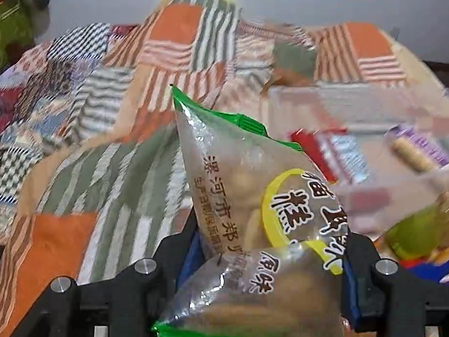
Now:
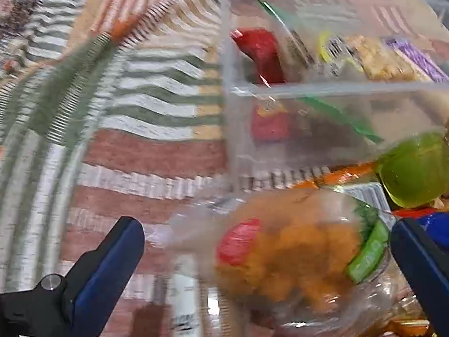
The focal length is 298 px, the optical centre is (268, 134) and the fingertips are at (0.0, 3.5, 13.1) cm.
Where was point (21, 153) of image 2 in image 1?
[117, 224]
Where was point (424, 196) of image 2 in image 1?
[421, 250]
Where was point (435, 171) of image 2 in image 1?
[429, 232]
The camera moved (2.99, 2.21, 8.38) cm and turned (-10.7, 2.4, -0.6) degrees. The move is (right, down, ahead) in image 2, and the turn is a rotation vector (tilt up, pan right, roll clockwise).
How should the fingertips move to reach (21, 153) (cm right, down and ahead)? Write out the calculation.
In image 1: (117, 224)
Lens distortion: too large to triangulate
Depth by eye ≈ 16.2 cm
Right of the camera ≈ -18.1 cm
Down from the camera ≈ 1.4 cm
Offset = (right, down, depth) − fingertips = (-18.1, 1.4, 16.2) − (0.0, 3.5, 13.1) = (-18.1, -2.1, 3.1) cm
Between the fingers? no
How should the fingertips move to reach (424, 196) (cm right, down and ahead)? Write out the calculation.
In image 1: (421, 250)
Lens distortion: too large to triangulate
Depth by eye ≈ 15.9 cm
Right of the camera ≈ 9.4 cm
Down from the camera ≈ 3.7 cm
Offset = (right, down, depth) − fingertips = (9.4, 3.7, 15.9) − (0.0, 3.5, 13.1) = (9.4, 0.2, 2.8) cm
Between the fingers? no
